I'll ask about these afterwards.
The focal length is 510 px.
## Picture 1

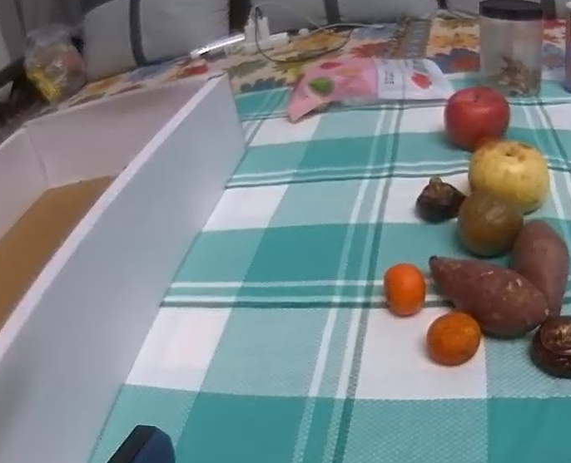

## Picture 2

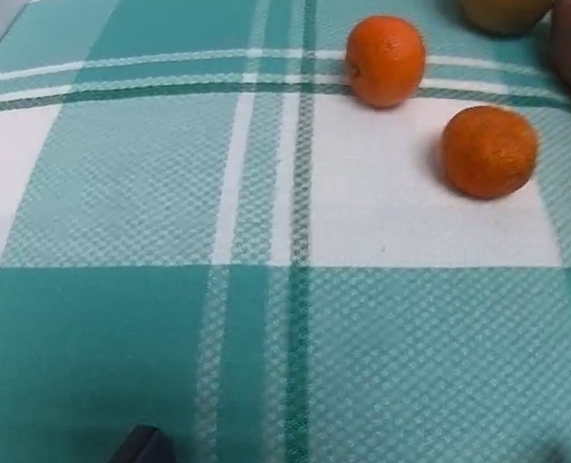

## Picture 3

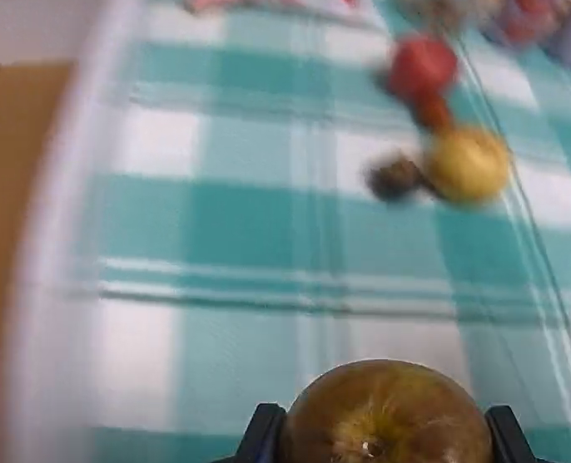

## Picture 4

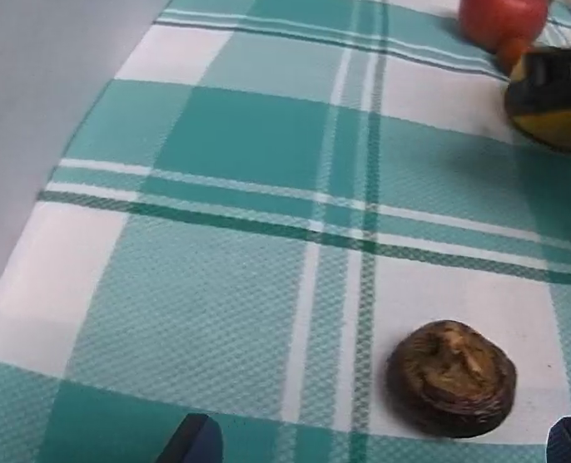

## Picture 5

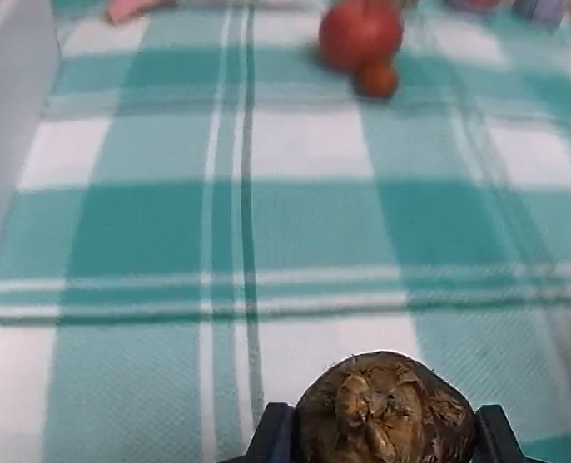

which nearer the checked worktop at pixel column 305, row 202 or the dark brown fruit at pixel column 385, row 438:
The dark brown fruit.
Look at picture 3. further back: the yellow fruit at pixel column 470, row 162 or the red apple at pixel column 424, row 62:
The red apple.
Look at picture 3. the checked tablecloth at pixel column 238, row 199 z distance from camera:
0.358 m.
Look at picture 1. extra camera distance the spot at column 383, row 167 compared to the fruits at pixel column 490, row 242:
0.159 m.
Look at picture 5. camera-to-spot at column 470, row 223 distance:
0.296 m.
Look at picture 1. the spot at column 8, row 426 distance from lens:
0.229 m.
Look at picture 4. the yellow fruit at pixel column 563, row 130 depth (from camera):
0.251 m.
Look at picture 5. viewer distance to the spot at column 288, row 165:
0.323 m.
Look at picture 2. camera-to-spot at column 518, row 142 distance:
0.142 m.
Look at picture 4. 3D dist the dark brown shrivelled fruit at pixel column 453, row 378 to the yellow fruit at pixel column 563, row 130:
0.182 m.
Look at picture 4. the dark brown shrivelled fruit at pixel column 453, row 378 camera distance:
0.140 m.
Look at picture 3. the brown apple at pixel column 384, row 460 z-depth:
0.089 m.
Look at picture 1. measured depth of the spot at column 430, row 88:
0.608 m.
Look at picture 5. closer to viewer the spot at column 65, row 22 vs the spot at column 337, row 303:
The spot at column 337, row 303.
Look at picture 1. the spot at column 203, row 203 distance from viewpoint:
0.483 m.
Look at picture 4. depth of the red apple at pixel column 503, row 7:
0.320 m.
